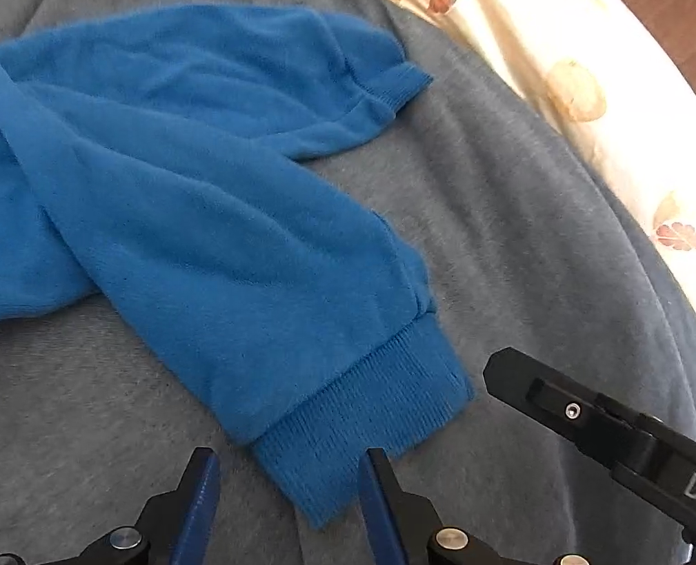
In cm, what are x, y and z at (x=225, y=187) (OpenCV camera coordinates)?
(-3.9, -3.2, 13.4)

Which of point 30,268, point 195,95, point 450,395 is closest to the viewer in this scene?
point 30,268

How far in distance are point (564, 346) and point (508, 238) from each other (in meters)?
0.059

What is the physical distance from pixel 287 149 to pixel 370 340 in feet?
0.291

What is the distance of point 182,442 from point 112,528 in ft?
0.115

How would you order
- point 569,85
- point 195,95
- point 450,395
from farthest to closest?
point 569,85 → point 195,95 → point 450,395

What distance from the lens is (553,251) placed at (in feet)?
0.647

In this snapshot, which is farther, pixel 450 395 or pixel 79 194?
pixel 450 395

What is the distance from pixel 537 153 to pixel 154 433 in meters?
0.238

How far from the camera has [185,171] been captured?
131mm

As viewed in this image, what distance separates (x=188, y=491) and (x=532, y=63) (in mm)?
335

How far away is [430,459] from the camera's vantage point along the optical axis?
13.6 centimetres

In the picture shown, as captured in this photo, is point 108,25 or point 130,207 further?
point 108,25

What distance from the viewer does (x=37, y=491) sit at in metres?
0.088

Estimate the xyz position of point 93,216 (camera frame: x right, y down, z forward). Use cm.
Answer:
(-7.6, -2.3, 11.3)

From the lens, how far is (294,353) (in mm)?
125

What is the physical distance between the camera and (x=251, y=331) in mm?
125

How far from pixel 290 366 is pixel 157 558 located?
0.070 meters

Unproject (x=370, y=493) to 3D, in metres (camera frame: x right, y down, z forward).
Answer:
(0.007, 0.051, 0.094)

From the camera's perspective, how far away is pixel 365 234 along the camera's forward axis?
14.8 centimetres

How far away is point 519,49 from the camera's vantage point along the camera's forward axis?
271 mm

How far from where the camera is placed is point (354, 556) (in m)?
0.117

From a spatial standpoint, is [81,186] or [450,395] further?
[450,395]
